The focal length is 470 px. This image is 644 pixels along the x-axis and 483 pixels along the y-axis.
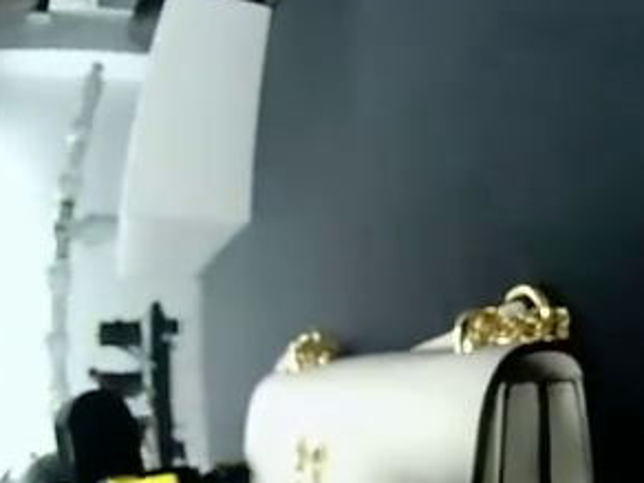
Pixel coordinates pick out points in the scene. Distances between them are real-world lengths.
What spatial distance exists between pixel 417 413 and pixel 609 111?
0.405 ft

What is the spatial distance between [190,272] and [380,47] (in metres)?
0.572

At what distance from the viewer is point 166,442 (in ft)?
5.729

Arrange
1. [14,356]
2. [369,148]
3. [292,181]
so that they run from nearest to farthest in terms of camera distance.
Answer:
[369,148], [292,181], [14,356]

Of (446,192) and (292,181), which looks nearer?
(446,192)

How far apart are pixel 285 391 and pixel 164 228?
35.2 cm

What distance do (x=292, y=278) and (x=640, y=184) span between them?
292mm

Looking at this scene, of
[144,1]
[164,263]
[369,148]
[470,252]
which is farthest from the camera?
[144,1]

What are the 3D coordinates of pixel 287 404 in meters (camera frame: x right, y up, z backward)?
(-0.018, -0.078, -0.218)

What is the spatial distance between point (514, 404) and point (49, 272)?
2.139m

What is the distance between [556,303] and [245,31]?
0.538 meters

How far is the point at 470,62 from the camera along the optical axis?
214mm

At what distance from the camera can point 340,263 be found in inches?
12.08

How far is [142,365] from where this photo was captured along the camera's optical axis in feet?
6.331

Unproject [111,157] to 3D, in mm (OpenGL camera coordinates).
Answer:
(-1366, 594, -2805)

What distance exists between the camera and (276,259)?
1.380 ft

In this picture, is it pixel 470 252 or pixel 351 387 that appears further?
pixel 470 252

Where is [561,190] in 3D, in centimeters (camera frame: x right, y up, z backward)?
(8.5, 2.2, -15.6)

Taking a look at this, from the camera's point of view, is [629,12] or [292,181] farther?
[292,181]

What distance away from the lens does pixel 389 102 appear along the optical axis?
0.911 ft

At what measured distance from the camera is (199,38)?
1.746ft

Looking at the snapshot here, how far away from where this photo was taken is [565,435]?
0.122 metres

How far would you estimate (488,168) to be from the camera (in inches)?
7.60
